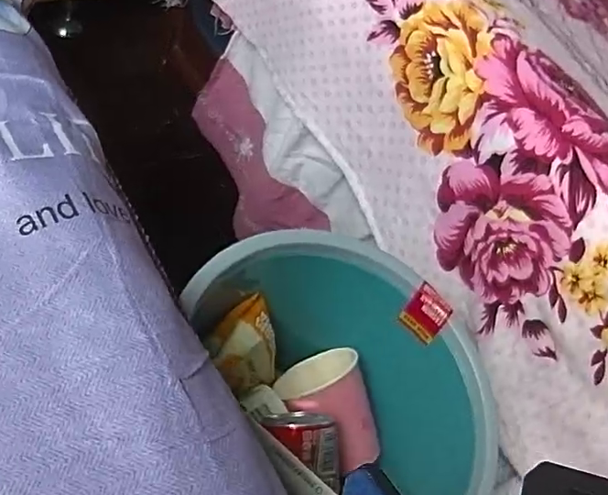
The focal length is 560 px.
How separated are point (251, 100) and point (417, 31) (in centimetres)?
25.9

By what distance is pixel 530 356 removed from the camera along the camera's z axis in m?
0.43

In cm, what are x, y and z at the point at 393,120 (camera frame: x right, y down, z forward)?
(8.4, -11.2, 49.4)

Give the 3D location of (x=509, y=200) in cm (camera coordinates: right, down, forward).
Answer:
(16.3, -3.9, 42.0)

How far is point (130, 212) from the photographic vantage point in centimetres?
28.9

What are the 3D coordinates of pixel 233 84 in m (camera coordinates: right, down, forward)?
(-0.078, -0.200, 0.672)

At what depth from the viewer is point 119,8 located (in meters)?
1.23

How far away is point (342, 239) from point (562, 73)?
26.6 cm

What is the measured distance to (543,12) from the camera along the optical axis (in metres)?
0.61

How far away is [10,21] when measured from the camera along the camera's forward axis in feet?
1.06

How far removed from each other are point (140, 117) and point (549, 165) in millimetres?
871

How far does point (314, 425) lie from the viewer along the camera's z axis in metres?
0.36

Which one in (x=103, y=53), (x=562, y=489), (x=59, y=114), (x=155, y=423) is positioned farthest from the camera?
(x=103, y=53)

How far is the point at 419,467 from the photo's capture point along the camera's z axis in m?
0.41

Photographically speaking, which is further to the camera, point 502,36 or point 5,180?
point 502,36

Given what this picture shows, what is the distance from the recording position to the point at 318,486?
323mm

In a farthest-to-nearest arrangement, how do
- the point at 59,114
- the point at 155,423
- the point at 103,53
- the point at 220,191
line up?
the point at 103,53, the point at 220,191, the point at 59,114, the point at 155,423

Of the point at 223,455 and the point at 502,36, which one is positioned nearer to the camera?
the point at 223,455

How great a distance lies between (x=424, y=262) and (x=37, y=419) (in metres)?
0.37

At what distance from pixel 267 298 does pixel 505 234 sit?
0.639ft

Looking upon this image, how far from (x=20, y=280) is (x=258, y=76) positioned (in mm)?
461

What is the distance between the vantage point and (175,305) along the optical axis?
0.26 metres
